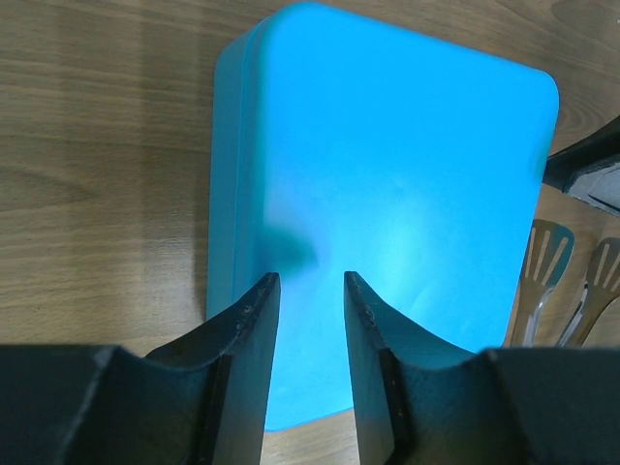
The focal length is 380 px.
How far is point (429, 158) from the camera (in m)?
0.18
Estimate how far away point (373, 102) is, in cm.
15.6
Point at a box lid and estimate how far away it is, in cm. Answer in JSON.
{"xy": [388, 174], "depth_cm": 16.8}
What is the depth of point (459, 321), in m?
0.22
